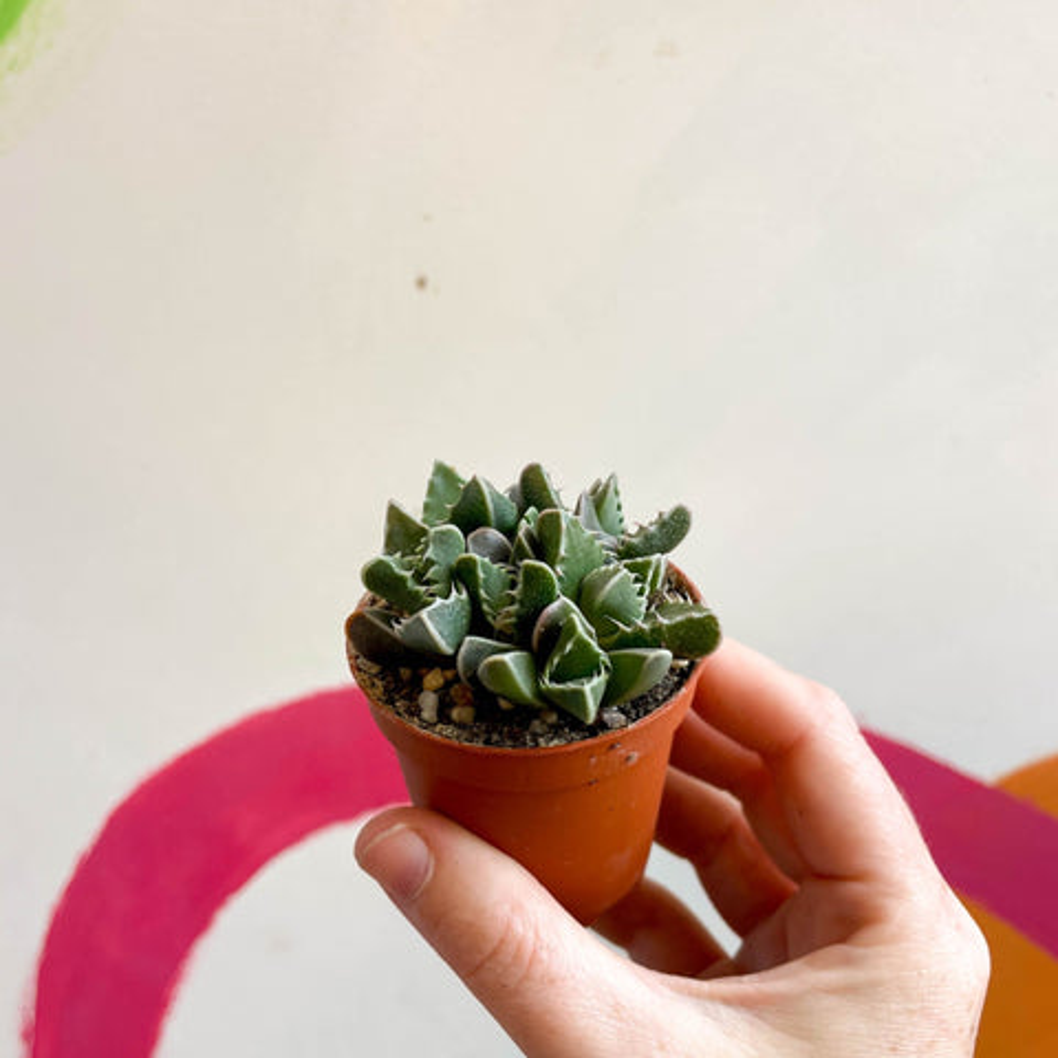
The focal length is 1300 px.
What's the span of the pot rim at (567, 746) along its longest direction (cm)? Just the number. 5.2
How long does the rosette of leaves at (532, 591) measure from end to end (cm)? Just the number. 5.8
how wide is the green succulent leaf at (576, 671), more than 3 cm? No
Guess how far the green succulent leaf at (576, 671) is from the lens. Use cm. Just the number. 20.2
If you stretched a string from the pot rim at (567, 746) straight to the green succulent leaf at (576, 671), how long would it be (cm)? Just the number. 1.2
